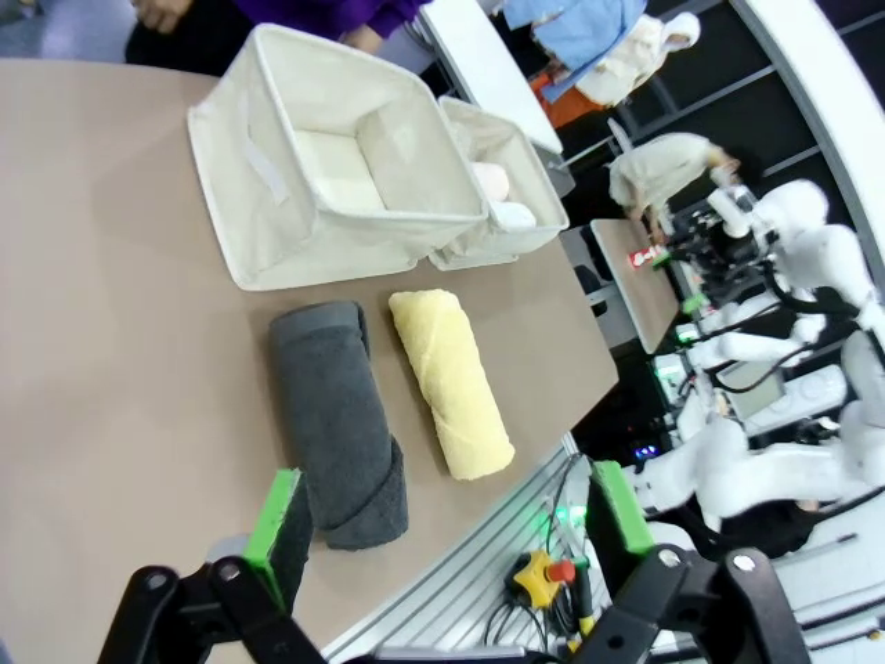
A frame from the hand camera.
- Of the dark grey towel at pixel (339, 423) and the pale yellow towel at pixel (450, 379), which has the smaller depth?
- The dark grey towel
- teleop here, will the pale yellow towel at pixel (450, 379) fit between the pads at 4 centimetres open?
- Nope
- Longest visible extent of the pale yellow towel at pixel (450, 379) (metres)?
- Roughly 0.215 metres
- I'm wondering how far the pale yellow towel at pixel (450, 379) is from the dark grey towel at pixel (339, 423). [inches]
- Roughly 7.0 inches
